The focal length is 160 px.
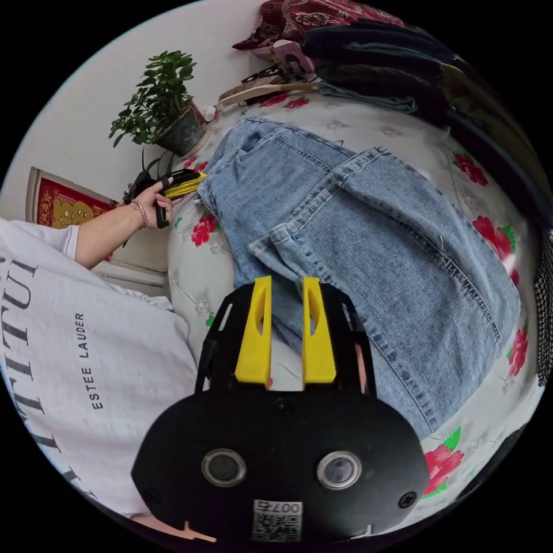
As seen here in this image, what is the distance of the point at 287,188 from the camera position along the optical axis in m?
0.196

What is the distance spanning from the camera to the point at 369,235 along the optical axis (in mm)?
140

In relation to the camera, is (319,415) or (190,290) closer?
(319,415)

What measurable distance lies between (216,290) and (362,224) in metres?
0.196

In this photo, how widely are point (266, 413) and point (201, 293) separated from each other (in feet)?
0.709

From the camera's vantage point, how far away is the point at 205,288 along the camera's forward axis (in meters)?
0.224

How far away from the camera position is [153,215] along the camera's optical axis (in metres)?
0.251

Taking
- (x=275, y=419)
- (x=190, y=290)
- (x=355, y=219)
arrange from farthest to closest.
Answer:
(x=190, y=290) > (x=355, y=219) > (x=275, y=419)

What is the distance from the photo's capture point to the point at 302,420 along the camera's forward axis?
4.0 centimetres

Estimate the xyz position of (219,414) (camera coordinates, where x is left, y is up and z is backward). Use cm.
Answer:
(1.9, -4.4, -4.2)

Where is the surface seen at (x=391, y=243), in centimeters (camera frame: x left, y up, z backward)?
(-10.9, 3.8, -12.9)

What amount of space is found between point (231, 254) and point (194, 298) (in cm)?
9.3

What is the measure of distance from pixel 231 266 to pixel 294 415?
0.195 m

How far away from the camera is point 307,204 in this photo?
0.590 ft

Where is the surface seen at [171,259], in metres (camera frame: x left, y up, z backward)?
(0.212, 0.048, -0.282)

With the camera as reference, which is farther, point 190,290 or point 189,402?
point 190,290

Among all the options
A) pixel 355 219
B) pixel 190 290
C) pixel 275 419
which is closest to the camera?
pixel 275 419

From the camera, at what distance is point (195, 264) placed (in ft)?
0.802

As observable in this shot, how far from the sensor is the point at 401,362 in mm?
112

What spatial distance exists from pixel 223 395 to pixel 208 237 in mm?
250

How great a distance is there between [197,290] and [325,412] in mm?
237

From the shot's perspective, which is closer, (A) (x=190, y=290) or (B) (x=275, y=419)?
(B) (x=275, y=419)

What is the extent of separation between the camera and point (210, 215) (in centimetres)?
26.1
